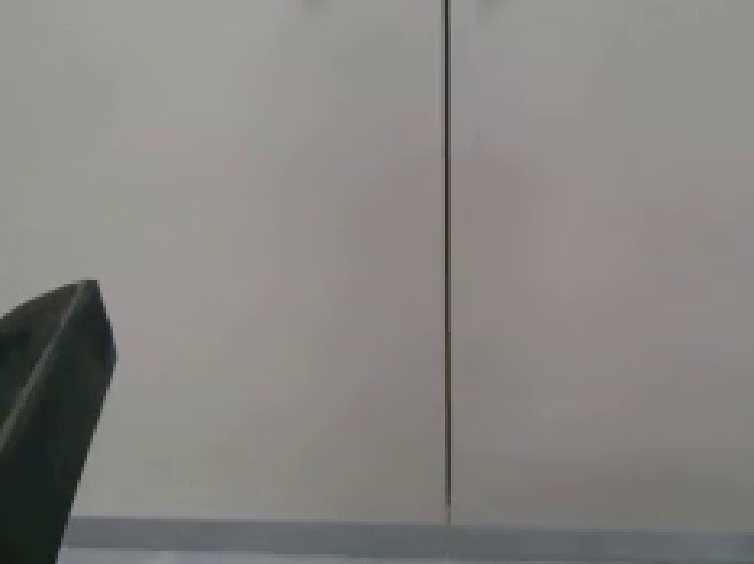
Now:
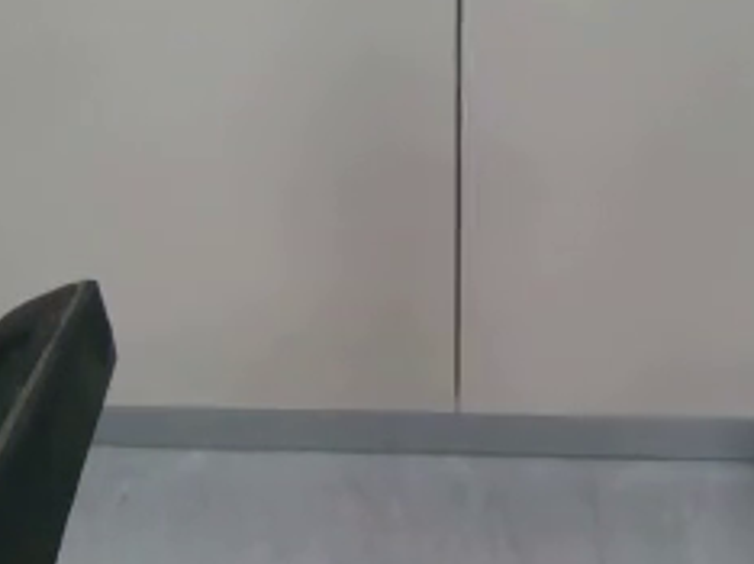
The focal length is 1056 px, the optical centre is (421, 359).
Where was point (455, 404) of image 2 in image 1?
[446, 515]
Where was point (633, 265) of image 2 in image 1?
[647, 378]
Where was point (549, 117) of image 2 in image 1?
[552, 222]
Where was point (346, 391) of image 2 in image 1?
[324, 504]
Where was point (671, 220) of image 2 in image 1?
[692, 331]
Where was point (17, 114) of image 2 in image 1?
out of view
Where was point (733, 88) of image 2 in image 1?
out of view
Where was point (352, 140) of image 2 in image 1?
[325, 246]
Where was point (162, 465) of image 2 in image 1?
out of view
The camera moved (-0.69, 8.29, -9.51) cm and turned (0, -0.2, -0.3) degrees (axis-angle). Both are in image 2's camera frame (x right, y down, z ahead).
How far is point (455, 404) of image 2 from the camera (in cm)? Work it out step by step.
In image 1: (446, 515)
Lens distortion: small
With the camera's turn undone = (446, 515) rotated by (0, 0.2, 0.3) degrees = (449, 515)
Shift in y = 515 − 404 = 111 px
Pixels from centre = 515 − 359 = 156 px
Depth = (focal length × move down − pixels from centre × move ahead) ÷ shift = (1056 × 8.29 − 156 × (-9.51)) ÷ 111 = (8754.24 − (-1483.56)) ÷ 111 = 10237.8 ÷ 111 = 92.2 cm
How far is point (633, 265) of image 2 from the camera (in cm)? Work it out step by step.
In image 1: (647, 378)
Lens distortion: small
With the camera's turn undone = (647, 378) rotated by (0, 0.2, 0.3) degrees = (651, 379)
Shift in y = 379 − 265 = 114 px
Pixels from centre = 379 − 359 = 20 px
Depth = (focal length × move down − pixels from centre × move ahead) ÷ shift = (1056 × 8.29 − 20 × (-9.51)) ÷ 114 = (8754.24 − (-190.2)) ÷ 114 = 8944.44 ÷ 114 = 78.5 cm
